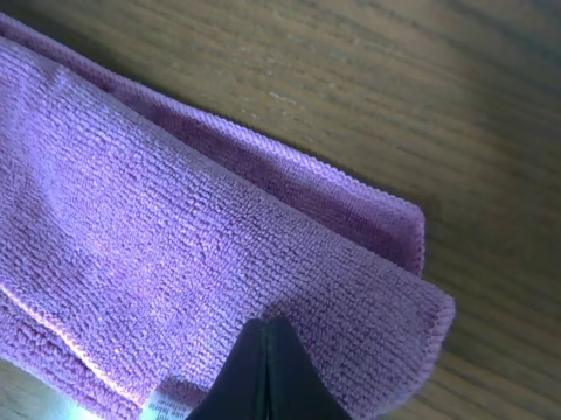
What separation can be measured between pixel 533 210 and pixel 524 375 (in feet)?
0.191

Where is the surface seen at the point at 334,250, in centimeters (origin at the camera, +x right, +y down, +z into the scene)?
(1.5, 1.2, 11.0)

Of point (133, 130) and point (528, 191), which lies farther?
point (528, 191)

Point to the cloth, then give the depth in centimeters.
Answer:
[125,210], 11.8 centimeters

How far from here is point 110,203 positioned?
0.120 metres

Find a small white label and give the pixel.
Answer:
(166,410)

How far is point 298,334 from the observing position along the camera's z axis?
0.100 meters

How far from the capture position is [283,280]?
0.104m

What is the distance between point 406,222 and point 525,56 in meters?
0.082

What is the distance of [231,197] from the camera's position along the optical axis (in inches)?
4.46

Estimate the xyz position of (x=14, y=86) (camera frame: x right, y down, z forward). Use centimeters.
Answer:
(-9.6, -4.5, 13.1)

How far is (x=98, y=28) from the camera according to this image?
6.23 inches

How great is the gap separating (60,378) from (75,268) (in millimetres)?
37

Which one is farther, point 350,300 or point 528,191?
point 528,191

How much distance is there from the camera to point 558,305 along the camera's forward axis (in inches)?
5.43

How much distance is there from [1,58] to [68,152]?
4.8cm

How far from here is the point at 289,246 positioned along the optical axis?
108mm

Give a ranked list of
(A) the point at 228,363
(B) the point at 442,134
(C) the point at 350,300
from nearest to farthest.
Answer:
(A) the point at 228,363 → (C) the point at 350,300 → (B) the point at 442,134

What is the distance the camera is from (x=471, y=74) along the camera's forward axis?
0.149 metres
